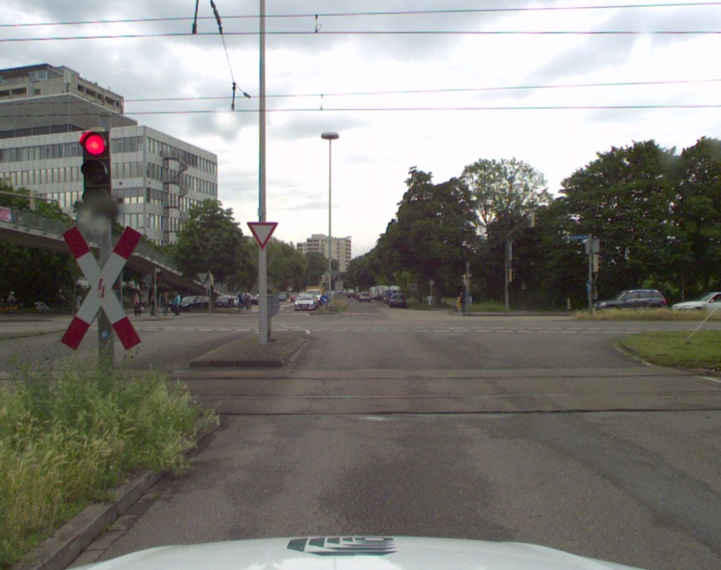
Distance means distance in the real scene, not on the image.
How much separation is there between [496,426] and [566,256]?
54.9 meters

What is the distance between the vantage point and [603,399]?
366 inches

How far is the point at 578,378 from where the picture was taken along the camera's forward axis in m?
11.5

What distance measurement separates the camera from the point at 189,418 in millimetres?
7003

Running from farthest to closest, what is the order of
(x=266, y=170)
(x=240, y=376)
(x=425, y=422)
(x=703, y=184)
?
1. (x=703, y=184)
2. (x=266, y=170)
3. (x=240, y=376)
4. (x=425, y=422)

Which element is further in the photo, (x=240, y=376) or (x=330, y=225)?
(x=330, y=225)

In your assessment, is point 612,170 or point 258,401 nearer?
point 258,401

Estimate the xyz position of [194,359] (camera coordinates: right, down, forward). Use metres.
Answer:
(-3.57, 1.58, 13.79)

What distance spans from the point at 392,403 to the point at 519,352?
24.9 feet

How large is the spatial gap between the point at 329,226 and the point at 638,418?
151 feet

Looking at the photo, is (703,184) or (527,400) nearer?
(527,400)

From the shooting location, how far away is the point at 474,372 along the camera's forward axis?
12.6 m

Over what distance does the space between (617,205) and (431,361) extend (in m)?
47.3

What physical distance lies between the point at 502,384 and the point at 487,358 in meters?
3.69

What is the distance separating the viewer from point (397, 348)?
16698 mm

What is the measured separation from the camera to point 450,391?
10.2 metres

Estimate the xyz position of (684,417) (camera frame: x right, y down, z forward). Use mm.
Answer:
(3837, 1560, 7901)

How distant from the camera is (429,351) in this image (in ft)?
51.7

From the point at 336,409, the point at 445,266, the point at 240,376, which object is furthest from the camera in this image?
the point at 445,266

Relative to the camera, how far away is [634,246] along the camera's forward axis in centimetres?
5072

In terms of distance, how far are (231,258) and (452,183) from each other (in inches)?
1041

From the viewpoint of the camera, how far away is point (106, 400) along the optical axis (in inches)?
206

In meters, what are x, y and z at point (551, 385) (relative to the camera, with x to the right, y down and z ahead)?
(3.11, 1.61, 10.80)
